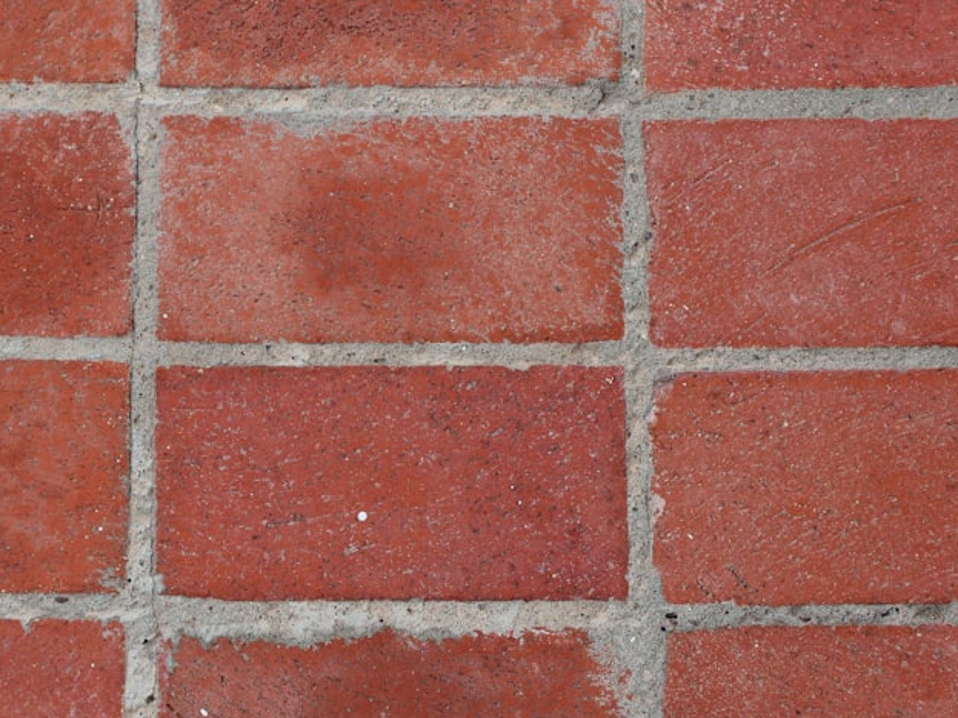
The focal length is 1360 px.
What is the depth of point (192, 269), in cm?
58.1
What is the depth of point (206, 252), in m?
0.581
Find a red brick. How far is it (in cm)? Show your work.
Location: (391, 232)
Opposite edges: (165, 232), (617, 228)
Size in pixels = sqrt((617 - 165)^2 + (232 - 228)^2) = 452 px
Real size ≈ 19.4 cm
Depth = focal length * real size / size in pixels = 1360 * 19.4 / 452 = 58.4 cm
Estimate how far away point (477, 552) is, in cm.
58.0
